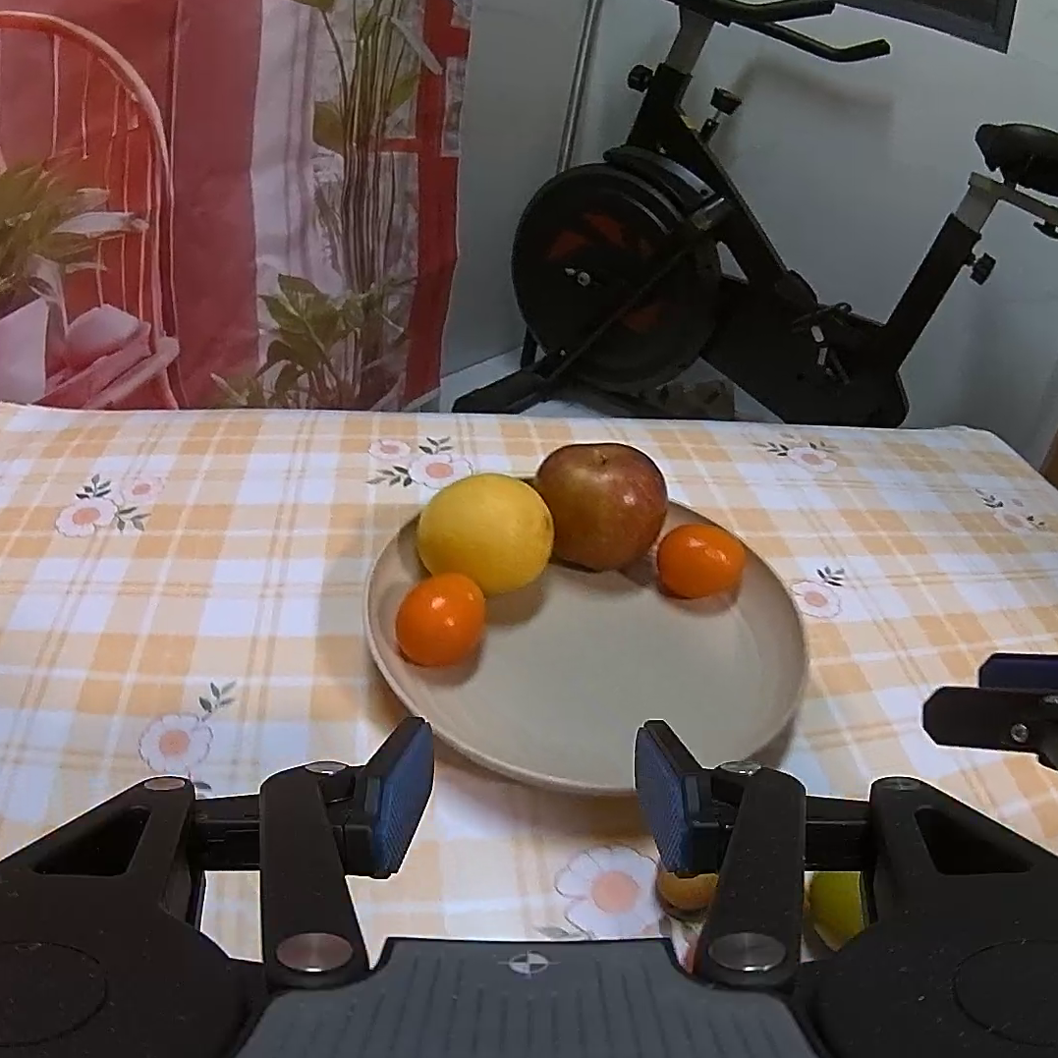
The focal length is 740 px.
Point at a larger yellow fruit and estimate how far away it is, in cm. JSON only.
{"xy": [482, 529], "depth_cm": 31.5}
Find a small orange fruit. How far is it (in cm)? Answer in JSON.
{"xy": [438, 626], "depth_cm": 29.4}
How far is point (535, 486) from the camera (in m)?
0.354
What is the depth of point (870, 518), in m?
0.453
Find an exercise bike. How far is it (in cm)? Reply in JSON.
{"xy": [624, 293], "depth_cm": 135.4}
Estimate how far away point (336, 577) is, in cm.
35.5
